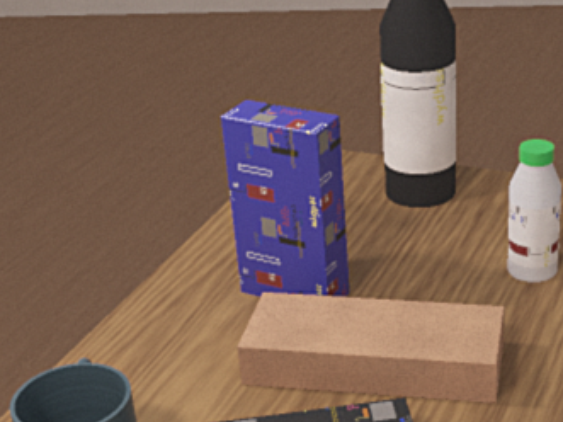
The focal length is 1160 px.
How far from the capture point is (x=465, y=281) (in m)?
1.07

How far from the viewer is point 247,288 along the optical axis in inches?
42.65

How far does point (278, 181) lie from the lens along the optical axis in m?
1.01

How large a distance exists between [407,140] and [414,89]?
0.186 feet

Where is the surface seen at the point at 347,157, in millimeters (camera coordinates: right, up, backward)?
(77, 62, -1335)

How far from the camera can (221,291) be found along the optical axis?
1.09m

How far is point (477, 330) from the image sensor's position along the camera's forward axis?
0.93 m

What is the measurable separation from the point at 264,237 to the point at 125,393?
0.24 metres

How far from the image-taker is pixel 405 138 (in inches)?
46.45

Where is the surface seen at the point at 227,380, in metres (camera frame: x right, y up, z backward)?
(-0.045, -0.141, -0.968)

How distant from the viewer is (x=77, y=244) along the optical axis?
2.95 m

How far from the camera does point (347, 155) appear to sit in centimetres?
133.9

